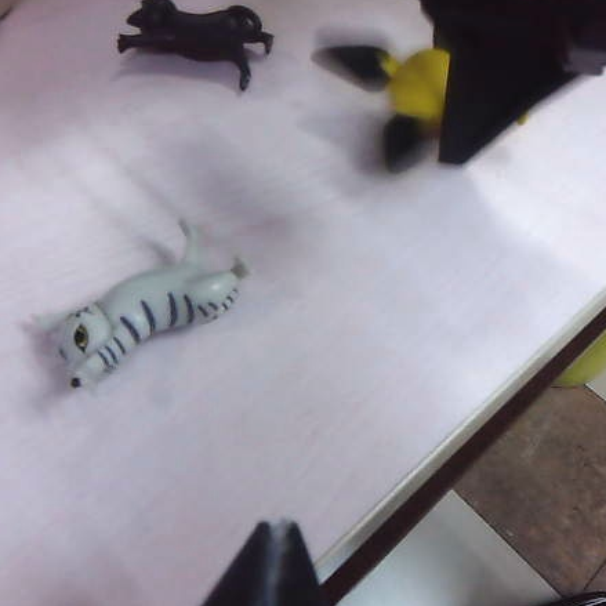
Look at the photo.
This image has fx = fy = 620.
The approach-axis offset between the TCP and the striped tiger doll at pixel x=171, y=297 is 0.083m.
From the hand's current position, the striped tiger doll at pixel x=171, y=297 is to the left.
